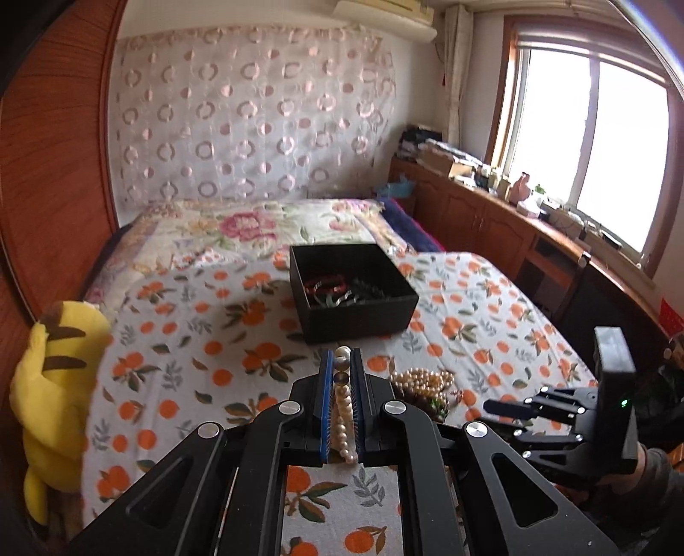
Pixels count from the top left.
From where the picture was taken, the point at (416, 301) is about 29 cm away.
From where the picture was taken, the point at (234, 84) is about 136 cm away.
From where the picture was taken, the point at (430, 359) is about 29 cm away.
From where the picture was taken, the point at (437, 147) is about 165 cm away.
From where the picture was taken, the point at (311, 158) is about 196 cm away.
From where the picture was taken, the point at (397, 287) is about 33 cm away.
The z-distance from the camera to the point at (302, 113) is 170 cm.
